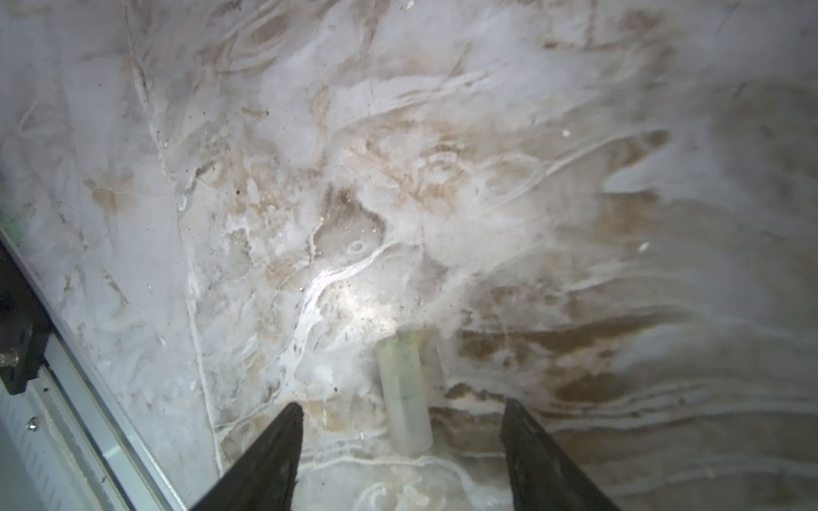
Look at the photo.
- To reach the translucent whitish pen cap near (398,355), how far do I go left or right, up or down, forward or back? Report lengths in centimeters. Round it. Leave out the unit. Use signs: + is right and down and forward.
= (+0, +0, +2)
